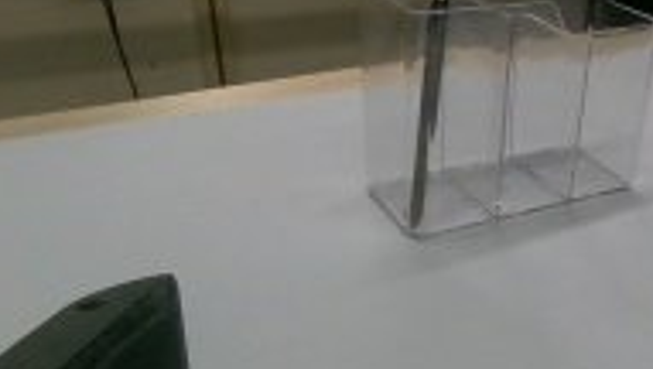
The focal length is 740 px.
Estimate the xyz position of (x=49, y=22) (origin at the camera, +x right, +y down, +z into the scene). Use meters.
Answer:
(-0.476, -0.281, 1.451)

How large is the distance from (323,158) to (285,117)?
0.207 ft

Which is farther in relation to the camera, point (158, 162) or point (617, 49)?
point (158, 162)

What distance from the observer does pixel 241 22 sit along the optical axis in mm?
1603

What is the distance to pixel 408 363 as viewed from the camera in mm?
256

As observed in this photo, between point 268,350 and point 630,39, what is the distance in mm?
205

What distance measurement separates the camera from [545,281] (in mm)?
294

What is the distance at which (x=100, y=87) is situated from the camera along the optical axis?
5.016ft

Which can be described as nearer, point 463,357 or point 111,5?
point 463,357

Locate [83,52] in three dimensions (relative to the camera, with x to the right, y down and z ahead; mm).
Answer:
(-433, -236, 1493)

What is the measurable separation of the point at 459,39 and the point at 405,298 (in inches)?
4.09

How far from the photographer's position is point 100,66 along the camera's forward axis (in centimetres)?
151.4

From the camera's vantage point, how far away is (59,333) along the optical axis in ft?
0.255

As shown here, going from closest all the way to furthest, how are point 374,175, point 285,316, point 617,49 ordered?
point 285,316 → point 617,49 → point 374,175

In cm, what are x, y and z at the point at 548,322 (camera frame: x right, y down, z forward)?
(8.4, 5.3, 27.1)

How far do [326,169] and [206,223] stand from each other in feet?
0.245

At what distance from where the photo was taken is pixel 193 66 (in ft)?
5.236

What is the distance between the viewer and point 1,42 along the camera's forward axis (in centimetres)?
143.3

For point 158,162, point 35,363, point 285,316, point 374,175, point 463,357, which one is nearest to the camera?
point 35,363

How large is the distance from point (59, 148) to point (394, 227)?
0.198 m

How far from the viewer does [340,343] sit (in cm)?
26.9

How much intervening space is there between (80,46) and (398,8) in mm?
1287

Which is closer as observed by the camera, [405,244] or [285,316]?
[285,316]
